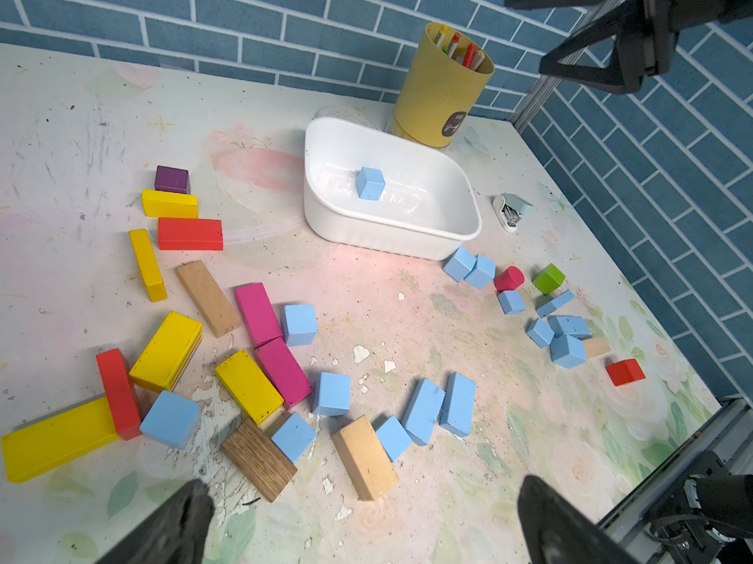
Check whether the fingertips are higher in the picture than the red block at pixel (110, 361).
No.

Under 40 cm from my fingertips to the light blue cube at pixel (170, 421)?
Yes.

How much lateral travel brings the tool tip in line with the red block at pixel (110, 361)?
My estimate is 18.9 cm left.

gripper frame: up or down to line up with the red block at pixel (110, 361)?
To aim directly at the red block at pixel (110, 361), the end effector must shift, in its own frame, down.

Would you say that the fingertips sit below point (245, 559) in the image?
No.

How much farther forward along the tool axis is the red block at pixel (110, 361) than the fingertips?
13.1 cm in the pointing direction.

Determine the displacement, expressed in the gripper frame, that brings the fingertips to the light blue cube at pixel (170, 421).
It's 14.1 cm left, 9.1 cm down and 10.9 cm forward.

